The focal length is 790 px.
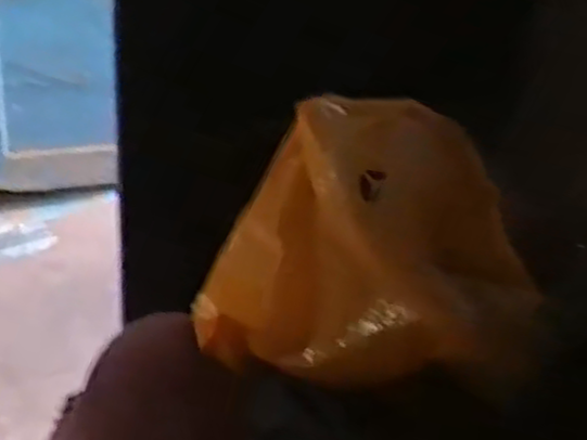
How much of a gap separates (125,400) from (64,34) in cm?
123.2

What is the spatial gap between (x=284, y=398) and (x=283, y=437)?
33 mm

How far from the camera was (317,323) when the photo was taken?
2.095 feet

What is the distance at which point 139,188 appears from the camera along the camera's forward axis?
0.822m

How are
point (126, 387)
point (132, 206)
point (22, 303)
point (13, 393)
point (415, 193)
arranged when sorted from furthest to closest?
point (22, 303) > point (13, 393) > point (132, 206) > point (415, 193) > point (126, 387)

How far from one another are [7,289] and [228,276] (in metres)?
1.000

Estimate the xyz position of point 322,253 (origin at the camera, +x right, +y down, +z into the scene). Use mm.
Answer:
(23, 26, 626)

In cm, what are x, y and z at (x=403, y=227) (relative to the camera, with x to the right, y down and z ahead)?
(10.2, 0.7, 74.5)

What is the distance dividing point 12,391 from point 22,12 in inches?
31.14

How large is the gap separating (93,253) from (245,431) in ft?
3.317

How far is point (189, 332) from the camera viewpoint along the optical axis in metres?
0.701

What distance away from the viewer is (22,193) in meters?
1.829

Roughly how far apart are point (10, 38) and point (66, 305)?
598mm

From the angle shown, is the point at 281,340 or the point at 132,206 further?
the point at 132,206

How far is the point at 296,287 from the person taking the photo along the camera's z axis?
640 mm

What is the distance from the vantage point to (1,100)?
171.6 centimetres

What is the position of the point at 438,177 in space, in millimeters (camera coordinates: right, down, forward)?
(133, -39, 735)

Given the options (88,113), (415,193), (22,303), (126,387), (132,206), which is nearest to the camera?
(126,387)

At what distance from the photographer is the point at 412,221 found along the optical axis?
73.7 centimetres

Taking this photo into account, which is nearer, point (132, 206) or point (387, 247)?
point (387, 247)

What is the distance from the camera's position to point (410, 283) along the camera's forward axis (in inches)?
27.79

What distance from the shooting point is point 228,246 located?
0.721 meters

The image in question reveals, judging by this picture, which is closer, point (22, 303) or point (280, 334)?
point (280, 334)
